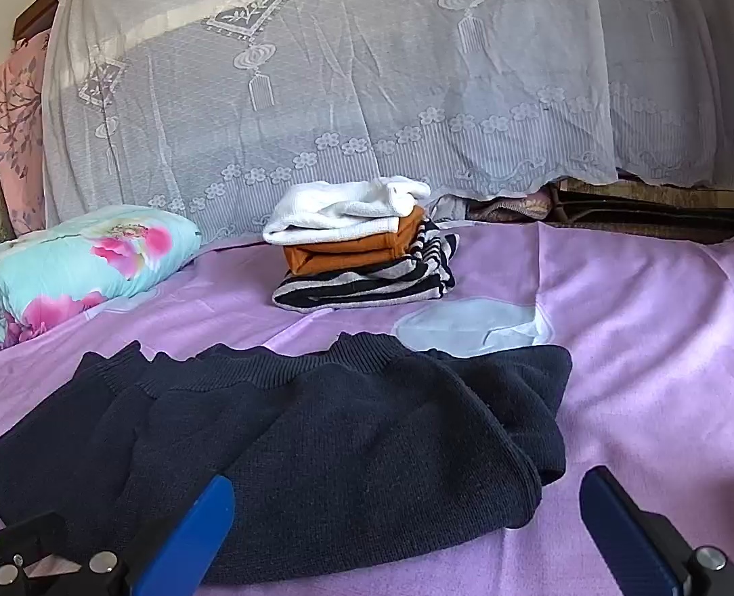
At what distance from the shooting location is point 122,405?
0.261m

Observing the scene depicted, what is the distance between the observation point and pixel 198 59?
800mm

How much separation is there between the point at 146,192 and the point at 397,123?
24.36 inches

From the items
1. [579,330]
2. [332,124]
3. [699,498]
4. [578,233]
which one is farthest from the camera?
[332,124]

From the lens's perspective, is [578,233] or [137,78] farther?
[137,78]

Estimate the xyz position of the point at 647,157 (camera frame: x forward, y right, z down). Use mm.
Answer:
(620, 509, -284)

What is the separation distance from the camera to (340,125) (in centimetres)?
80.7

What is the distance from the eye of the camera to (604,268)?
467 millimetres

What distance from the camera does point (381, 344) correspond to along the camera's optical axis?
31.9 centimetres

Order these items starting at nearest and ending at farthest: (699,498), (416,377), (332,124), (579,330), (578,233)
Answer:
1. (699,498)
2. (416,377)
3. (579,330)
4. (578,233)
5. (332,124)

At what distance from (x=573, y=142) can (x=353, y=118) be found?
1.399 feet

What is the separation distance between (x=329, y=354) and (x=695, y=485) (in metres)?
0.268

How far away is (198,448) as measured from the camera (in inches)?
8.30

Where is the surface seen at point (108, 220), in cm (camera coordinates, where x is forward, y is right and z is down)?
(69.6, -50.7, -16.8)

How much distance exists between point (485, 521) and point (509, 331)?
0.246 meters

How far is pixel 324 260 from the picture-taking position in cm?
50.1

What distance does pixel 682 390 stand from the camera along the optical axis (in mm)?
233

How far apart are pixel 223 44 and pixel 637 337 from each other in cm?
96.3

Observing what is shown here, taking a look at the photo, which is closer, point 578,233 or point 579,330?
point 579,330

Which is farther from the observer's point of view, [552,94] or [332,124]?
[332,124]

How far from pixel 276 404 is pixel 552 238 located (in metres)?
0.487

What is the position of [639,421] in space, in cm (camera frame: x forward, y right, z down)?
(21.4, 17.2, 7.4)

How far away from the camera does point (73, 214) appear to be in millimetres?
914
